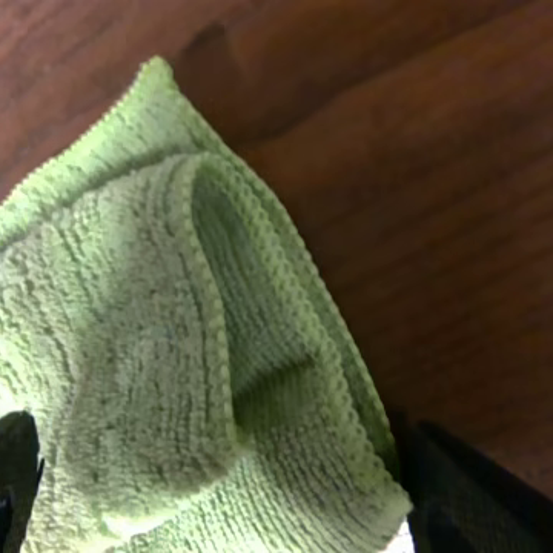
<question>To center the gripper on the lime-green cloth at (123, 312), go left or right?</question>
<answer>Left</answer>
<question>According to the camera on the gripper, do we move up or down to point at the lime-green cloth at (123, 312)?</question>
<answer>Up</answer>
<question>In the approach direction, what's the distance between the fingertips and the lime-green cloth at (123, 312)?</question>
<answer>15 mm</answer>
